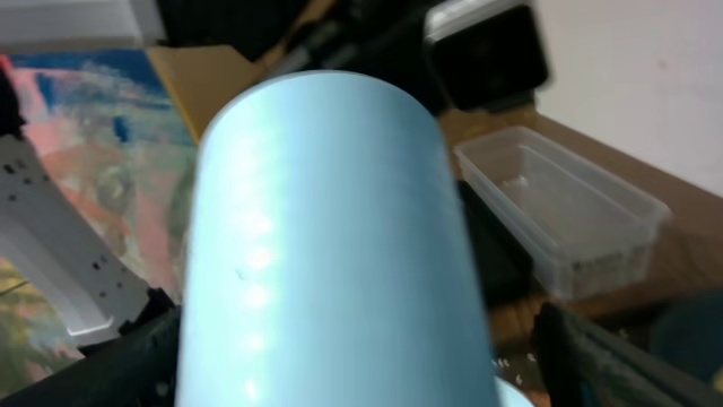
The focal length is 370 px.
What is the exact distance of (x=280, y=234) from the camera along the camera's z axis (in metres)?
0.074

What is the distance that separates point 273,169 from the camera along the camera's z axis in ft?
0.267

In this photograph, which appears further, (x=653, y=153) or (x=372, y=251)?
(x=653, y=153)

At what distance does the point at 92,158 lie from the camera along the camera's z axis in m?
0.866

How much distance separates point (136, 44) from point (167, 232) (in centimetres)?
87.3

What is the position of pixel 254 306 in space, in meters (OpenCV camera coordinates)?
(-0.019, 0.020, 0.068)

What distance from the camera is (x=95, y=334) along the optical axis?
0.351 metres

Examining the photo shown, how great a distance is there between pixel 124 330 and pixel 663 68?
773 millimetres

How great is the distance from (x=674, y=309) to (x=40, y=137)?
116.2 cm

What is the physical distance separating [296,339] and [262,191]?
32 millimetres

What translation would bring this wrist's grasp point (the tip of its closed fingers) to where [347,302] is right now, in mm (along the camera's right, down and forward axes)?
(-2, -17, -29)

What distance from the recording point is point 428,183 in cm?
8.8

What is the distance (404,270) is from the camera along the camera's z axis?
72 mm

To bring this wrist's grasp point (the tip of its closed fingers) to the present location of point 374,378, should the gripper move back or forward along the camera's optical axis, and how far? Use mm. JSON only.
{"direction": "back", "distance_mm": 34}

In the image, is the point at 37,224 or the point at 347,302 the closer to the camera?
the point at 347,302

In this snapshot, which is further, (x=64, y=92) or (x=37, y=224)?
(x=64, y=92)

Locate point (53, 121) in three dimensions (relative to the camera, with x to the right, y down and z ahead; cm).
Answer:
(-69.0, -18.2, 82.3)

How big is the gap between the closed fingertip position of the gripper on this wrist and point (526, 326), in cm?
39.7

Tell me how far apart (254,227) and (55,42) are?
22.1 cm

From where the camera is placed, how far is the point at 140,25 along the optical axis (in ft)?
0.633

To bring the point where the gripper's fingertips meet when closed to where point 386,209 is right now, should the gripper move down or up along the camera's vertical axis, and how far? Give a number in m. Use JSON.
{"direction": "up", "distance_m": 0.033}

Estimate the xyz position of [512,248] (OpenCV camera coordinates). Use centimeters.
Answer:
(21.0, 6.3, 49.8)

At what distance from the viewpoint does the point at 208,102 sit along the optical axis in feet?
2.670

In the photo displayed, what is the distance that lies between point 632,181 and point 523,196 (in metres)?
0.165

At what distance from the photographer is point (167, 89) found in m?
0.808

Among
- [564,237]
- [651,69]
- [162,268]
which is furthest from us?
[162,268]

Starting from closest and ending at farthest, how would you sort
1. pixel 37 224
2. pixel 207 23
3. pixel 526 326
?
pixel 207 23, pixel 37 224, pixel 526 326
